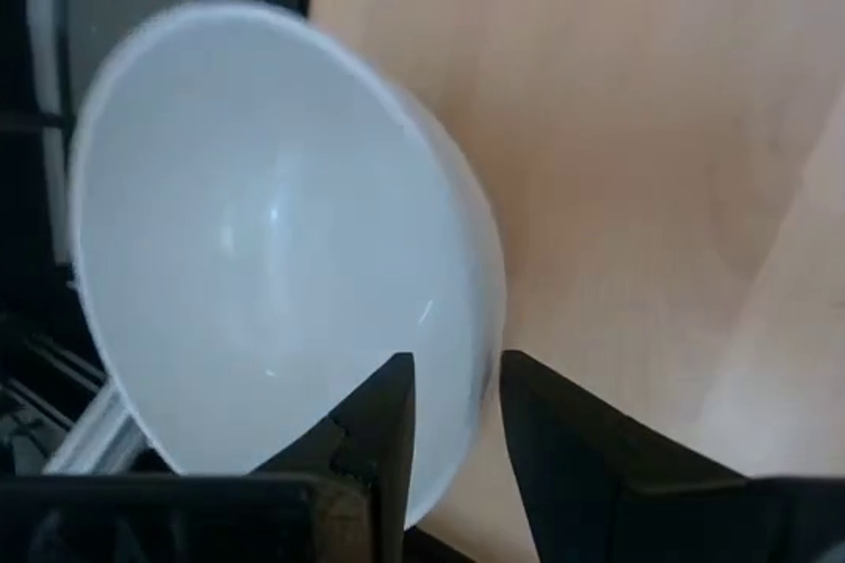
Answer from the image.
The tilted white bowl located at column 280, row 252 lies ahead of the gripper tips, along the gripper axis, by 0.09m.
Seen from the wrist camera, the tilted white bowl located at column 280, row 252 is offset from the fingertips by 0.06m to the left.
